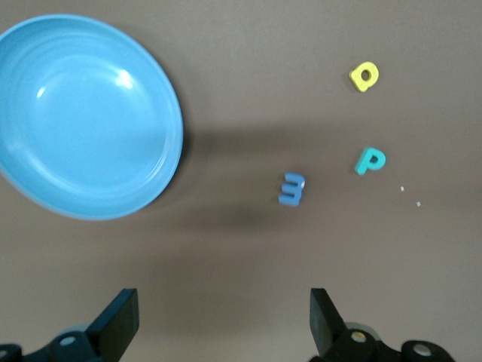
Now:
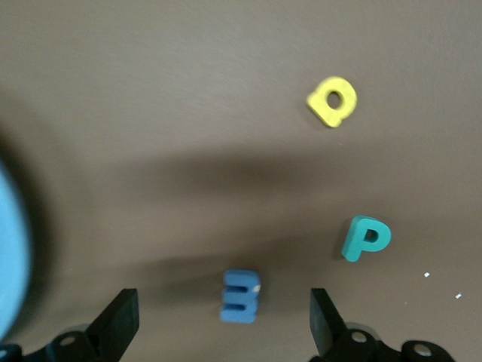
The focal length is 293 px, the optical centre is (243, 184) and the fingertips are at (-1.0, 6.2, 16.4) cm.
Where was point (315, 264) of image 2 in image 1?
[338, 174]
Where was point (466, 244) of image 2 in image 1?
[428, 171]
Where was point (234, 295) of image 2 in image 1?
[289, 188]
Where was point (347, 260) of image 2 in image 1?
[358, 173]
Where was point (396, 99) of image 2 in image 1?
[401, 78]
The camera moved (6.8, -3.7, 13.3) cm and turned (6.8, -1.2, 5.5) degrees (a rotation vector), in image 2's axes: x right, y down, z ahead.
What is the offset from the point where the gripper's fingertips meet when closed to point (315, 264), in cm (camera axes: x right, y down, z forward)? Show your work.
Same point in image 1: (338, 174)
Lens distortion: small
Corrected for the turn = (338, 174) rotated by (-6.8, 1.2, -5.5) degrees = (345, 199)
Disparity in y = 199 - 264 = -65 px
Pixels from centre = 199 - 184 = 15 px
Depth = (focal length * move down - pixels from centre * move ahead) / disparity = (293 * (-3.7) - 15 * 13.3) / (-65) = (-1084.1 - 199.5) / (-65) = -1283.6 / (-65) = 19.7 cm
Right of the camera = (x - centre x) * depth / focal length = (315 - 243) * 19.7 / 293 = 4.8 cm
Down from the camera = (y - centre y) * depth / focal length = (264 - 184) * 19.7 / 293 = 5.4 cm
From the fingertips = (right, down, depth) - fingertips = (4.8, 5.4, 19.7) - (-1.0, 6.2, 16.4) = (5.8, -0.8, 3.3) cm
Between the fingers? no
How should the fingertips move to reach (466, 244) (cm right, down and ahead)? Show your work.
Same point in image 1: (428, 171)
Lens distortion: small
Corrected for the turn = (428, 171) rotated by (-6.8, 1.2, -5.5) degrees = (436, 188)
Disparity in y = 188 - 244 = -56 px
Pixels from centre = 188 - 184 = 4 px
Depth = (focal length * move down - pixels from centre * move ahead) / disparity = (293 * (-3.7) - 4 * 13.3) / (-56) = (-1084.1 - 53.2) / (-56) = -1137.3 / (-56) = 20.3 cm
Right of the camera ≈ 15.7 cm
Down from the camera ≈ 4.2 cm
From the fingertips = (right, down, depth) - fingertips = (15.7, 4.2, 20.3) - (-1.0, 6.2, 16.4) = (16.7, -2.0, 3.9) cm
Between the fingers? no
